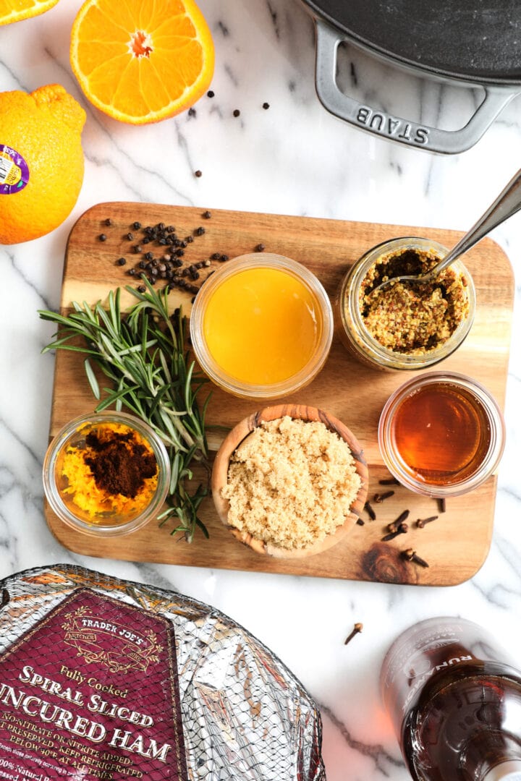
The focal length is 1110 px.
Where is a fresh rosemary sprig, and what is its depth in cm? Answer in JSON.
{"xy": [146, 383], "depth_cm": 59.1}
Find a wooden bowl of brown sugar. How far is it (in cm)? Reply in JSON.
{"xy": [290, 481], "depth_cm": 56.3}
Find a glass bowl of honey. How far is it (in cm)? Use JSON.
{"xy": [262, 325], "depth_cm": 58.7}
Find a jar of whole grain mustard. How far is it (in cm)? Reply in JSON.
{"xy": [404, 306], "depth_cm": 57.6}
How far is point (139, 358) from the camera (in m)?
0.591
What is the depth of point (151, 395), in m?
0.593
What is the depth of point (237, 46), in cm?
62.9
